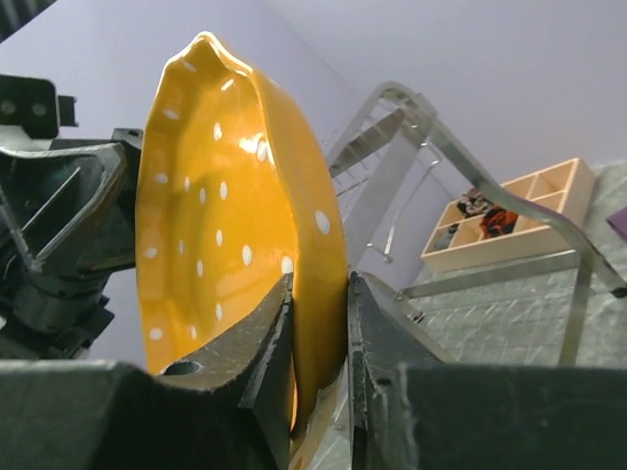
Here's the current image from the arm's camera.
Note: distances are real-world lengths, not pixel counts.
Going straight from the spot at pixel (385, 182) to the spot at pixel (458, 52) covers 49.5 centimeters.
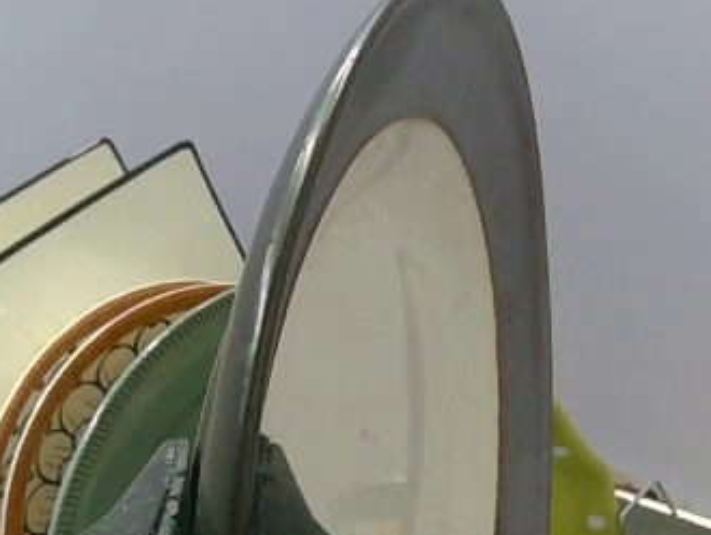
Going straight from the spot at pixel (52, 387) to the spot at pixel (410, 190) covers 18.4 centimeters.
